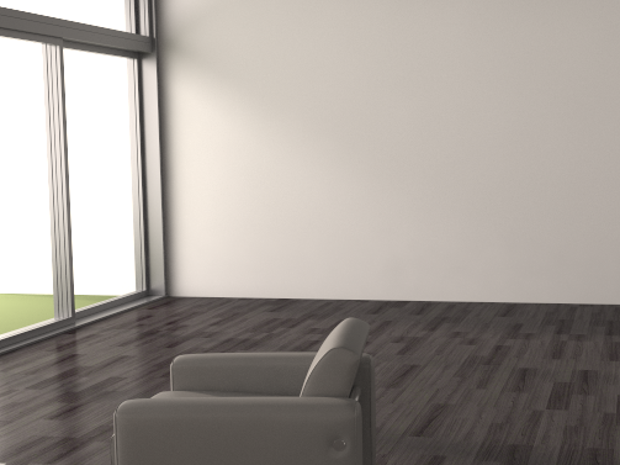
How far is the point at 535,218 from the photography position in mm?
9184

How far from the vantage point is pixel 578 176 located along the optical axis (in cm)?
906

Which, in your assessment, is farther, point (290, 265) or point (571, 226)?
point (290, 265)

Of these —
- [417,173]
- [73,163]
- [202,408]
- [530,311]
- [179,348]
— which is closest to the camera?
[202,408]

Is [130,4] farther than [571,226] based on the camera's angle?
Yes

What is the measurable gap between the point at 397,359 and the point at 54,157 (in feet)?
10.8

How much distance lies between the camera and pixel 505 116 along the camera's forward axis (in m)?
9.18

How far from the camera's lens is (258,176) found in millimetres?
9868

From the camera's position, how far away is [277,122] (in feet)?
32.0

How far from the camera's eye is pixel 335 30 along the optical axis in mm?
9548

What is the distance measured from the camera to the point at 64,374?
271 inches

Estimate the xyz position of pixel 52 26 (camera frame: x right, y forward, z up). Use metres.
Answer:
(-1.90, 8.29, 1.53)

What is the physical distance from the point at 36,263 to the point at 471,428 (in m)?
6.31

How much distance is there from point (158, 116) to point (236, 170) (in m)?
0.85

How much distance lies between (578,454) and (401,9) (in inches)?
214

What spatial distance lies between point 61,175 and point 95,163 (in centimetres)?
174

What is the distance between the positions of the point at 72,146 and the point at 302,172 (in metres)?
2.25

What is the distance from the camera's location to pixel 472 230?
9348mm

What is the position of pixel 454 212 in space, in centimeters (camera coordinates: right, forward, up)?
(125, 938, 17)

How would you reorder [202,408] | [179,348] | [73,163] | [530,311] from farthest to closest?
[73,163], [530,311], [179,348], [202,408]

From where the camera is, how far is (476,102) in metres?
9.25

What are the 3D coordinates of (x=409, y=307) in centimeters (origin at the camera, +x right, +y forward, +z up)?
(84, 917, -63)

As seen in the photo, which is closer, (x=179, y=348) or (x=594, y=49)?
(x=179, y=348)
